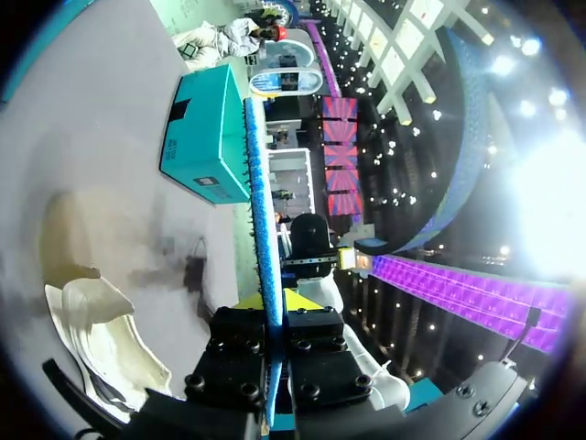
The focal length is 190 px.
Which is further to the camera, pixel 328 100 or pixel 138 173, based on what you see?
pixel 328 100

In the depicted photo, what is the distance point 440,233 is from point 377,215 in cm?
257.9

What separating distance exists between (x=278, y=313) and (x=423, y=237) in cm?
544.2

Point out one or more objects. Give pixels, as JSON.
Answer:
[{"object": "shoe", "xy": [102, 330]}, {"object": "insole", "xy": [260, 201]}]

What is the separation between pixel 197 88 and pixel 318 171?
6599 millimetres

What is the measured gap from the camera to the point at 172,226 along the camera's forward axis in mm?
389

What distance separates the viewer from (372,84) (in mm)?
4880

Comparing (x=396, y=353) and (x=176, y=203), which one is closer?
(x=176, y=203)

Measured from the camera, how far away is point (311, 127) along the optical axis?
6.474 m

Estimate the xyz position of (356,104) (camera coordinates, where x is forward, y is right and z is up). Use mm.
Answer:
(5899, 2598, 4251)

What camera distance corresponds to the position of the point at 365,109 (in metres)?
5.721

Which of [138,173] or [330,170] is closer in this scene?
[138,173]

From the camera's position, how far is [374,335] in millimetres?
5761

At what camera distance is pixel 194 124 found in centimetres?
34.7

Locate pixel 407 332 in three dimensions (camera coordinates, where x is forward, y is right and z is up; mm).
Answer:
(4258, 3677, -3406)

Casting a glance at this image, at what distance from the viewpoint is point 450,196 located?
10.653 ft

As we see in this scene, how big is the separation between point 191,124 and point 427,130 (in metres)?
5.407

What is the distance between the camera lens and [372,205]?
642.7 cm
